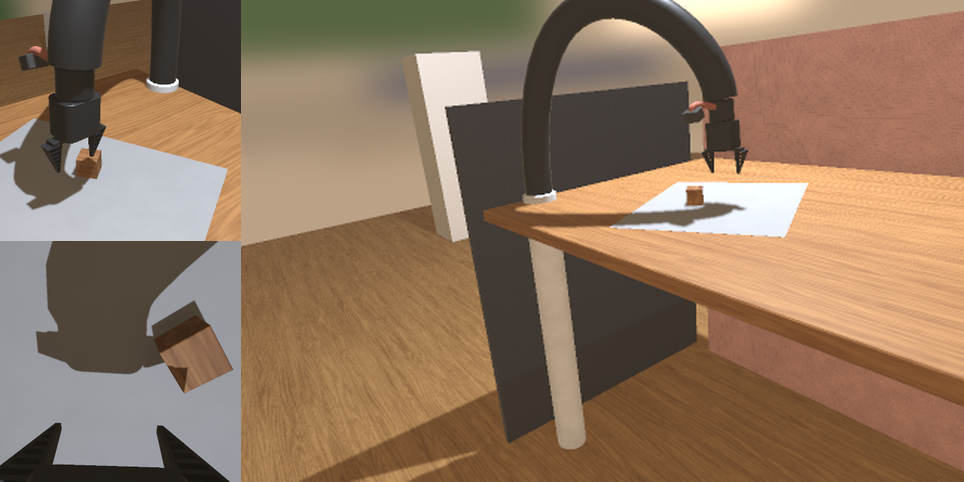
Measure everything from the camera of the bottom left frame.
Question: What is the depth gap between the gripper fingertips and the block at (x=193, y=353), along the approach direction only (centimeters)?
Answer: 2.6 cm

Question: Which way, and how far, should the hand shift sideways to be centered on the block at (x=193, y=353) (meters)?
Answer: right by 0.057 m

